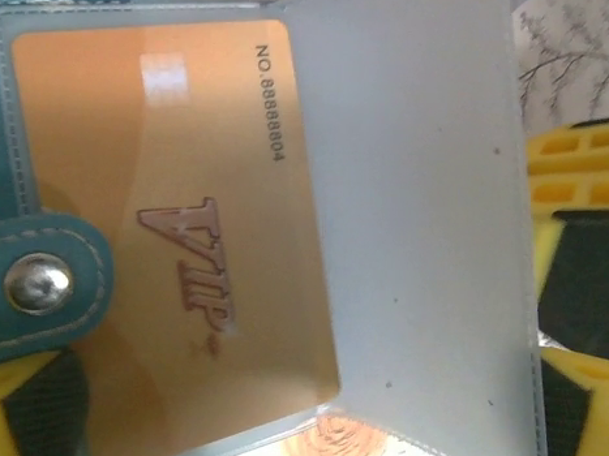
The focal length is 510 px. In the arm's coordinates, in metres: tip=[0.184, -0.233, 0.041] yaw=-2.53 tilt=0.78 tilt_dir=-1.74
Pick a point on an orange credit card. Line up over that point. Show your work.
Orange credit card: at (166, 128)
Where the gripper would land: (249, 354)
Offset right in the picture ≈ -0.019 m
Offset up in the picture ≈ 0.046 m
Picture right, in the arm's axes = (cos(yaw), sin(yaw)) = (cos(-2.53), sin(-2.53)) = (-0.819, -0.574)
Picture up, in the arm's axes = (-sin(yaw), cos(yaw)) = (0.574, -0.819)
Move = offset right · picture right + offset up · picture up = -0.019 · (-0.819, -0.574) + 0.046 · (0.574, -0.819) = (0.042, -0.027) m
New position = tip + move = (0.184, -0.233) + (0.042, -0.027) = (0.226, -0.260) m
Length of the move = √(0.042² + (-0.027)²) = 0.050 m
Lined up before the move (within 0.02 m)? 0.050 ≥ 0.02, so no
